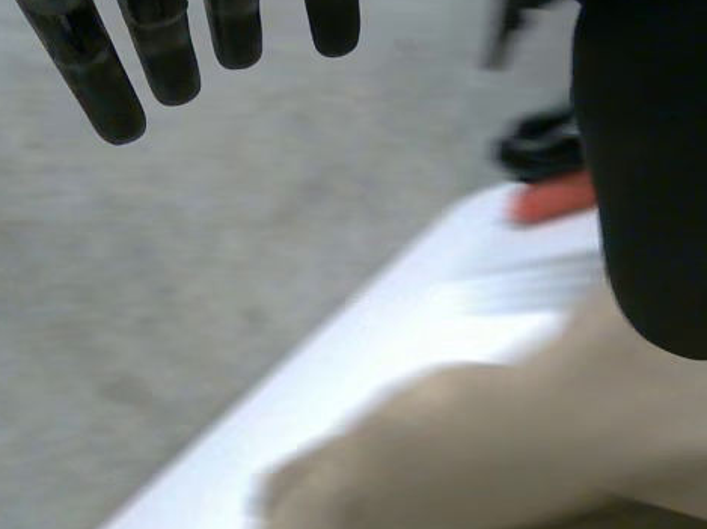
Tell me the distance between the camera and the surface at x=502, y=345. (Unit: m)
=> roughly 0.492 m
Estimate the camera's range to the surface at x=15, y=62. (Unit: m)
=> roughly 0.644 m
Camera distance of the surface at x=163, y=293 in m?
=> roughly 0.706 m
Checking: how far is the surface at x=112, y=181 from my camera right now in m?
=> roughly 0.687 m
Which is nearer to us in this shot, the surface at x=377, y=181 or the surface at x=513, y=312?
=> the surface at x=513, y=312
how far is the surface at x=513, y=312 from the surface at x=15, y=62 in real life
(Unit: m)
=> roughly 0.593 m
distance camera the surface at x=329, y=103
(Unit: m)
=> roughly 0.884 m
